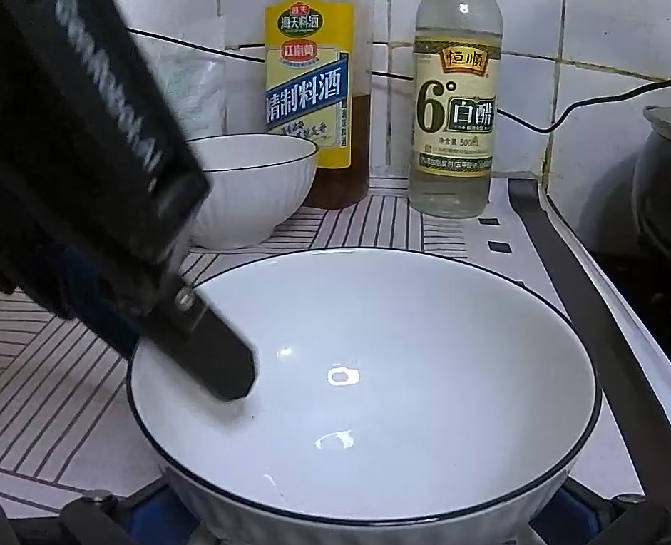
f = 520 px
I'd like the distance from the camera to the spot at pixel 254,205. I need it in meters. The depth is 0.287 meters.
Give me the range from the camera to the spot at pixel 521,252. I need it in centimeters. Its depth is about 32.1 centimeters.
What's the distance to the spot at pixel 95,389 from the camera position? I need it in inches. It's roughly 8.7 inches from the lens.
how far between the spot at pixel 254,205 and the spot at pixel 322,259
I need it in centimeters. Straight line: 14.1 centimeters.
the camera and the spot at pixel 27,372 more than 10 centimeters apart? Yep.
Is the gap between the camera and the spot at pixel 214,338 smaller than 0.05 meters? Nope.
